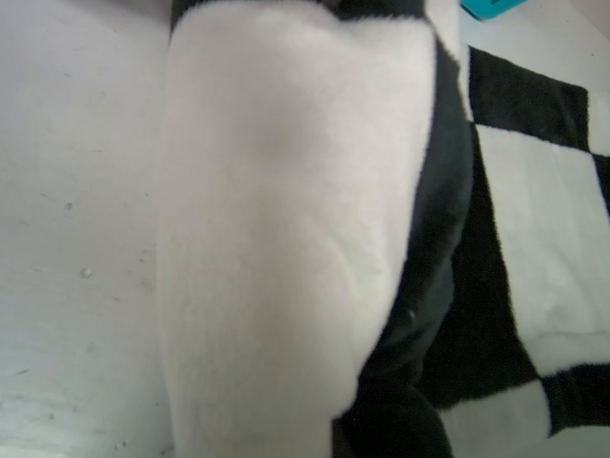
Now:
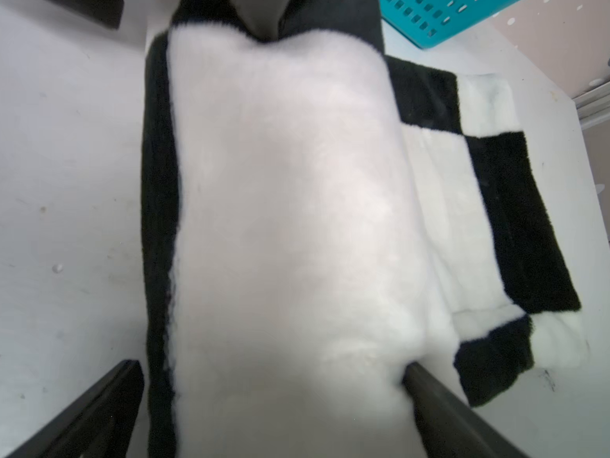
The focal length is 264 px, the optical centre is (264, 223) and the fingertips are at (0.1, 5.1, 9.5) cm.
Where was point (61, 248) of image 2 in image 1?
[90, 250]
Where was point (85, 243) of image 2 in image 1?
[115, 245]
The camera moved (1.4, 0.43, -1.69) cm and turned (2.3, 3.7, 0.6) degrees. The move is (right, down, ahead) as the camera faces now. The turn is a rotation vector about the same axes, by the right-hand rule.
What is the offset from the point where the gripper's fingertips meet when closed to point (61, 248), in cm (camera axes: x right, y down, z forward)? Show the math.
Same point in image 1: (90, 250)
Lens distortion: small
With the camera's turn undone = (90, 250) rotated by (-2.3, -3.7, -0.6) degrees = (64, 264)
Shift in y = 264 - 248 = 16 px
Pixels from centre = 264 - 223 = 41 px
Depth = (focal length * move down - pixels from centre * move ahead) / shift = (264 * 0.43 - 41 * (-1.69)) / 16 = (113.52 - (-69.29)) / 16 = 182.81 / 16 = 11.4 cm
Right of the camera = (x - centre x) * depth / focal length = (61 - 264) * 11.4 / 264 = -8.8 cm
Down from the camera = (y - centre y) * depth / focal length = (248 - 223) * 11.4 / 264 = 1.1 cm
From the fingertips = (right, down, depth) - fingertips = (-8.8, 1.1, 11.4) - (0.1, 5.1, 9.5) = (-8.9, -4.0, 1.9) cm
Between the fingers? no
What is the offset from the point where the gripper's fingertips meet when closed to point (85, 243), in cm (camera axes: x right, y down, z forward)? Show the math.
Same point in image 1: (115, 245)
Lens distortion: small
With the camera's turn undone = (115, 245) rotated by (-2.3, -3.7, -0.6) degrees = (91, 259)
Shift in y = 259 - 243 = 16 px
Pixels from centre = 259 - 223 = 36 px
Depth = (focal length * move down - pixels from centre * move ahead) / shift = (264 * 0.43 - 36 * (-1.69)) / 16 = (113.52 - (-60.84)) / 16 = 174.36 / 16 = 10.9 cm
Right of the camera = (x - centre x) * depth / focal length = (85 - 264) * 10.9 / 264 = -7.4 cm
Down from the camera = (y - centre y) * depth / focal length = (243 - 223) * 10.9 / 264 = 0.8 cm
From the fingertips = (right, down, depth) - fingertips = (-7.4, 0.8, 10.9) - (0.1, 5.1, 9.5) = (-7.5, -4.3, 1.4) cm
Between the fingers? no
